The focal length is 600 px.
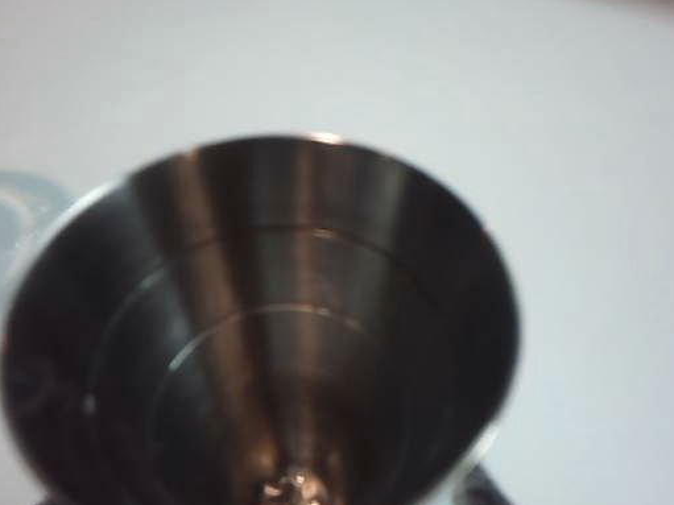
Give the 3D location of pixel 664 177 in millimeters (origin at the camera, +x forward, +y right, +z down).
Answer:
(250, 136, -31)

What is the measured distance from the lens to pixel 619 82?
29.8cm

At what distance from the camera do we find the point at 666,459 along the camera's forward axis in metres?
0.17

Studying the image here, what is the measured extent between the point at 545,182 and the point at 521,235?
1.34 inches

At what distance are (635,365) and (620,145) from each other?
116 mm

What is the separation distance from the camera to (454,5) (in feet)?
1.16

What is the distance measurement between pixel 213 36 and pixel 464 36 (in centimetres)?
14.1

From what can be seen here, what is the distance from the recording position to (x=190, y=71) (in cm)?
30.7

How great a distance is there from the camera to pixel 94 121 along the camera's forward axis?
27.9 centimetres

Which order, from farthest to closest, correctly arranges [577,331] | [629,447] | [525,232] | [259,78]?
[259,78] > [525,232] > [577,331] > [629,447]

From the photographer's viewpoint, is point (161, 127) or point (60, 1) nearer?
point (161, 127)

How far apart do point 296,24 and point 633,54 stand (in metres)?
0.18

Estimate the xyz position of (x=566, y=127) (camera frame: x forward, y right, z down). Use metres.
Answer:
(0.274, 0.105, -0.058)

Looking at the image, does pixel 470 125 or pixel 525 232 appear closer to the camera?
pixel 525 232

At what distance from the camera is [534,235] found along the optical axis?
8.99 inches

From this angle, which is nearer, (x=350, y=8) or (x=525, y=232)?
(x=525, y=232)

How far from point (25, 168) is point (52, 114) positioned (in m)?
0.04

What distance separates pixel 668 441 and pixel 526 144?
0.14 meters

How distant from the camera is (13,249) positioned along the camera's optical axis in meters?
0.23

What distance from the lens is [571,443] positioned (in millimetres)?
174

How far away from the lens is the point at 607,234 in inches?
8.98

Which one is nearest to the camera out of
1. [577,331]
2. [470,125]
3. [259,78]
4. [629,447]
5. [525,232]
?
[629,447]

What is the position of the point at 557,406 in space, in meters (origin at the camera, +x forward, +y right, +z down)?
(0.181, 0.066, 0.046)
